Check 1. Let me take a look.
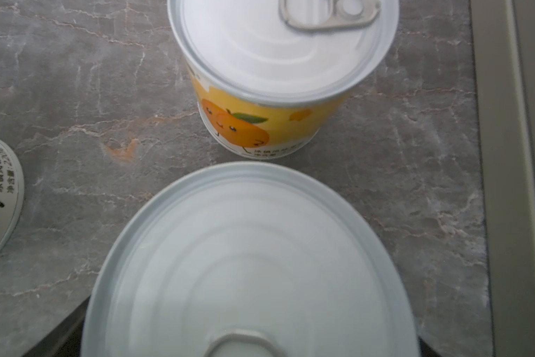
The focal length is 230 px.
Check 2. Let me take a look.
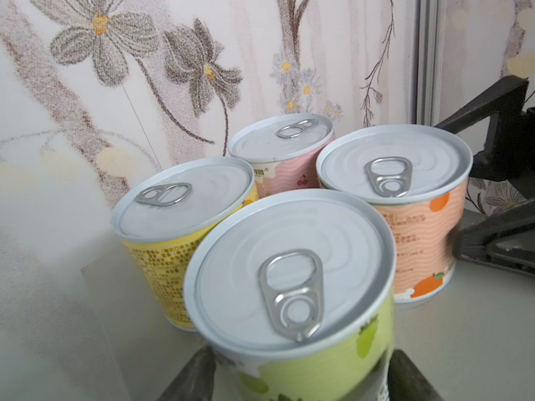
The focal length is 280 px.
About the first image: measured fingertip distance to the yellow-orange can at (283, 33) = 3.5 inches
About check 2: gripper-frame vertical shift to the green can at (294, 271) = 1.0 inches up
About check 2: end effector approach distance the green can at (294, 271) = 0.4 inches
